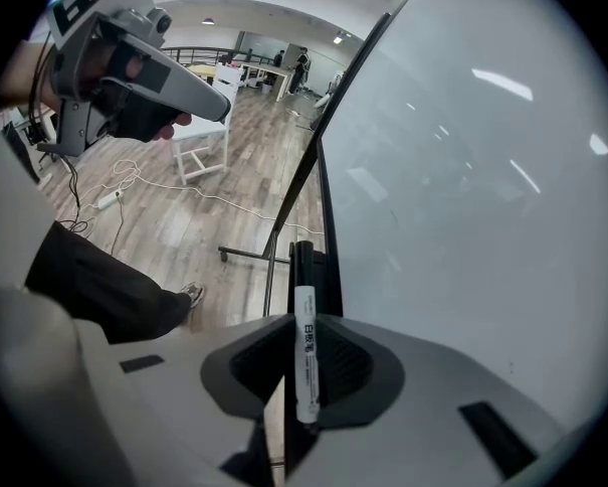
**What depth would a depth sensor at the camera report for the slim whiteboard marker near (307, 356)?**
10.1cm from the camera.

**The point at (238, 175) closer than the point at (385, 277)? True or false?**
false

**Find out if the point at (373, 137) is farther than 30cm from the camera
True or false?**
false

